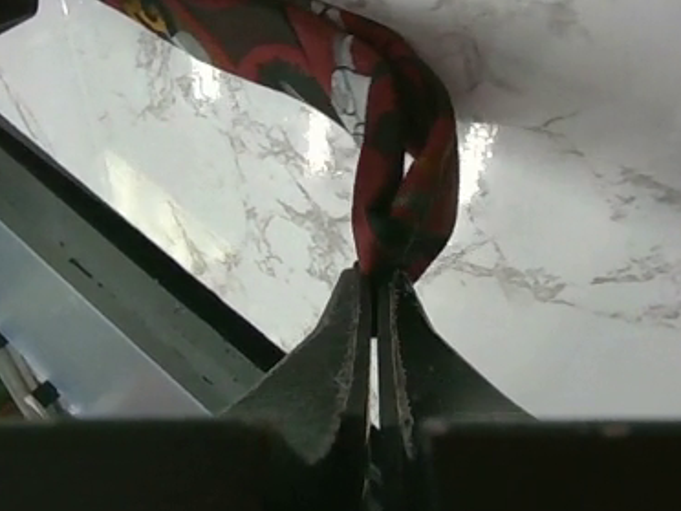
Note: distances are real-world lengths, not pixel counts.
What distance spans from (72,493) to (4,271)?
2.386 feet

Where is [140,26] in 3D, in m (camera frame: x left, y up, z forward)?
(0.075, 0.086, 0.268)

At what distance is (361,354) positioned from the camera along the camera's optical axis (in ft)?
0.33

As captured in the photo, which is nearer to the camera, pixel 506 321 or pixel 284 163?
pixel 506 321

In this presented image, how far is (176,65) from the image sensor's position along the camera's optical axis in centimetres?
26.6

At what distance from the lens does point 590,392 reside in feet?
0.72

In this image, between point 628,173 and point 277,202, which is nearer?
point 628,173

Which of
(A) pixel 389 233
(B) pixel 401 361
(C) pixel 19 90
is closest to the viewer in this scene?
(B) pixel 401 361

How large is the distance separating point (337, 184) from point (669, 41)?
0.422 ft

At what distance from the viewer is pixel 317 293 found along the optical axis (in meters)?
0.30

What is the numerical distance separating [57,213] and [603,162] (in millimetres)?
399

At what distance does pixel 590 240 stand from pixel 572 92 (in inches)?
1.69

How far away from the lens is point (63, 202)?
1.513 feet

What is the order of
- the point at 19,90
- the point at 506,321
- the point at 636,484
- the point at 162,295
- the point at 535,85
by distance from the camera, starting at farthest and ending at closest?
the point at 162,295 → the point at 19,90 → the point at 506,321 → the point at 535,85 → the point at 636,484

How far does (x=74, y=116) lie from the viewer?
1.204 ft

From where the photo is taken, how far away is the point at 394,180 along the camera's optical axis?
0.15 metres

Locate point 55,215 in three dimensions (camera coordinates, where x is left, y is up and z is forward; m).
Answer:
(0.187, 0.027, 0.482)

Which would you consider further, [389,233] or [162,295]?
[162,295]

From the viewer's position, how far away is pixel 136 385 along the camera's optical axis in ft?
2.01

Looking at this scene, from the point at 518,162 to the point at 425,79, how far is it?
3.2 centimetres

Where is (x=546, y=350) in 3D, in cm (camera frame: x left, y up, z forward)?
(-6.4, -2.9, 22.2)

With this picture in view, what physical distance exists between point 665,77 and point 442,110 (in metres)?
0.05

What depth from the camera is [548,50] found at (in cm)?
15.4
